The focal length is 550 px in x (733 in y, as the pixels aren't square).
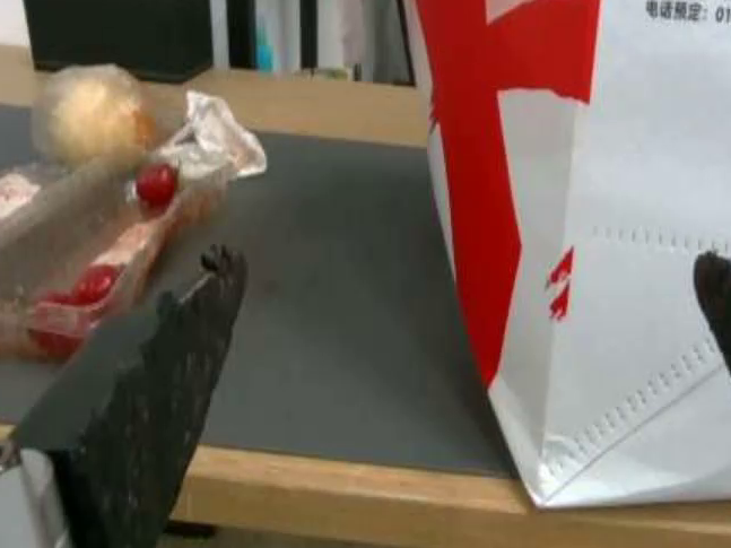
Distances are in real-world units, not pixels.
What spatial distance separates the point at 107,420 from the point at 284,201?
0.412m

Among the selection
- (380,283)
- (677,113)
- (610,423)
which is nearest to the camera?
(677,113)

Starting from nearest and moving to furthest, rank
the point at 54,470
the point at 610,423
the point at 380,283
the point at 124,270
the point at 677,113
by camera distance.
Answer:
1. the point at 54,470
2. the point at 677,113
3. the point at 610,423
4. the point at 124,270
5. the point at 380,283

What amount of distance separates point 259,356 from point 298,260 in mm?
96

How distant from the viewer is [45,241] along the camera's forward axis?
1.254 feet

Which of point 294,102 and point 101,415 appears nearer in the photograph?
point 101,415

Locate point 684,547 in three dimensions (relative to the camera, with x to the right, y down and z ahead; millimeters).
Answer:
(145, 94, 235)

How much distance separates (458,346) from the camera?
0.342m

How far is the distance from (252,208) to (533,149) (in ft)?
1.022

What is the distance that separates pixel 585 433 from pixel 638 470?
0.028 metres

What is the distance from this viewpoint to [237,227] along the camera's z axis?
1.468 feet

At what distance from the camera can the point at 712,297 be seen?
0.110 meters

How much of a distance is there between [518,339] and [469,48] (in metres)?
0.094

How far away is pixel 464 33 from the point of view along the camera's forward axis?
220mm

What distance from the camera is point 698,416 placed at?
0.712 ft

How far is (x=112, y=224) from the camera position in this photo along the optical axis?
42.8cm

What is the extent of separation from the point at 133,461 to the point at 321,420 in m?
0.204

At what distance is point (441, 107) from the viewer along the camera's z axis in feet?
0.816

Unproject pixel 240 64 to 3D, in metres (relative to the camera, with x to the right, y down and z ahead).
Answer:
(-0.224, -0.284, 1.026)

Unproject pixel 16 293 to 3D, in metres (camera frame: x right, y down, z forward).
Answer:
(-0.207, 0.009, 0.353)

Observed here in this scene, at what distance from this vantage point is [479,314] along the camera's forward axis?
0.251m

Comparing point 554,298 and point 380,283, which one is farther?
point 380,283

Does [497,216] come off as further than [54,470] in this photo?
Yes
